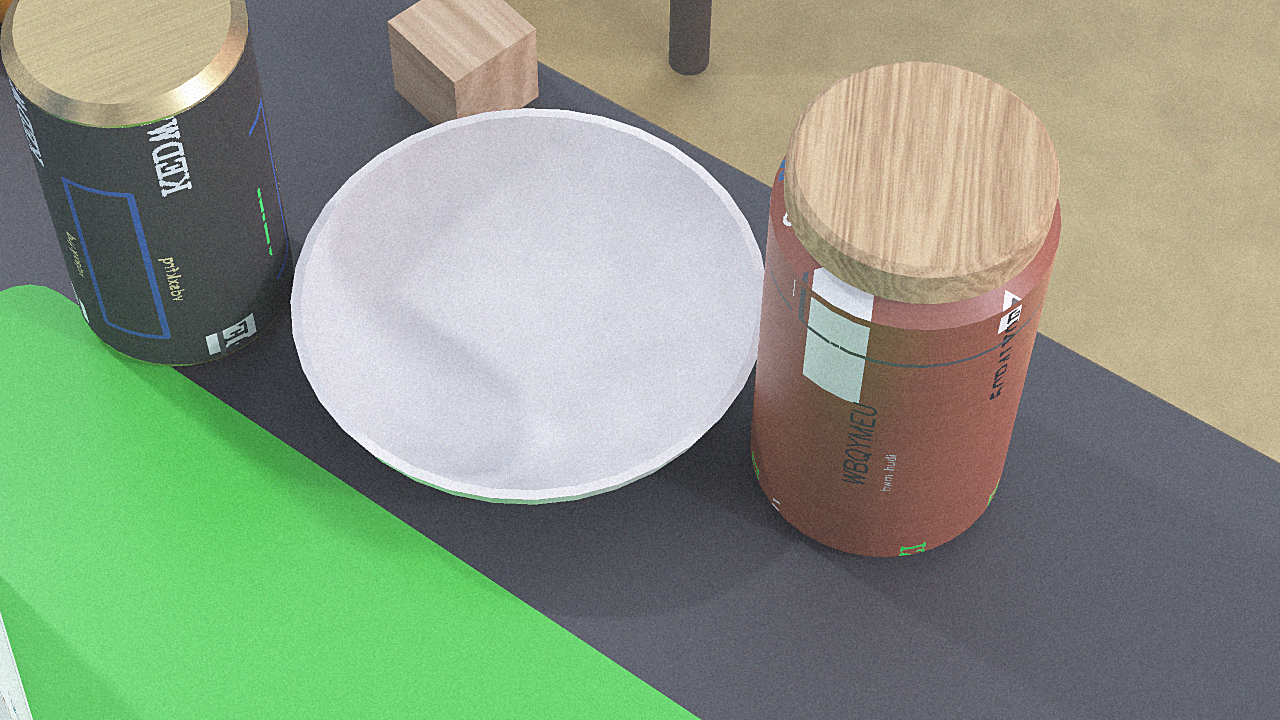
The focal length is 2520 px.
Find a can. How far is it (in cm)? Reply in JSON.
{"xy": [154, 169], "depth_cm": 67.4}
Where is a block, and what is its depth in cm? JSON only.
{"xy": [463, 58], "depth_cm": 78.2}
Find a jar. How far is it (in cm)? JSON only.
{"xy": [900, 304], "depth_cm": 62.0}
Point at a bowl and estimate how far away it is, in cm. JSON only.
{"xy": [528, 305], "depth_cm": 76.6}
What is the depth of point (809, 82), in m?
1.726
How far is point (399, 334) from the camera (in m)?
0.758
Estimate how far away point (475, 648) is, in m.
0.706
